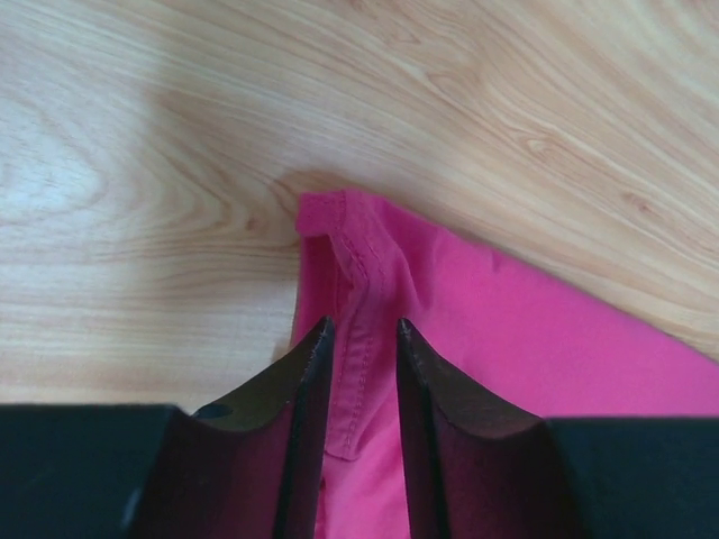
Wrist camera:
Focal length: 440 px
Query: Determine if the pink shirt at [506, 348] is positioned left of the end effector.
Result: no
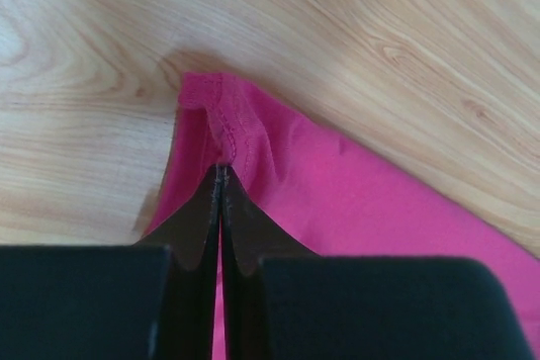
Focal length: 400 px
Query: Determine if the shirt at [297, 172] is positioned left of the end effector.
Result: no
